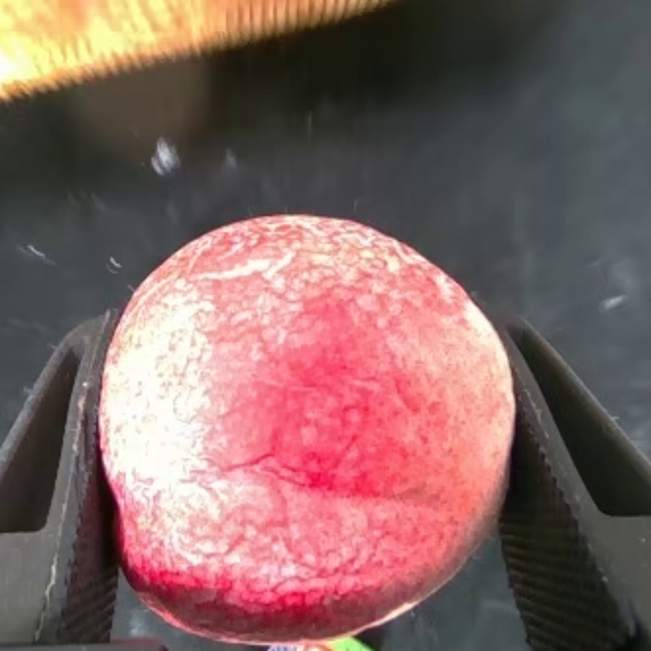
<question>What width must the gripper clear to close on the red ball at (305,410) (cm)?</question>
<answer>Maybe 5.9 centimetres.</answer>
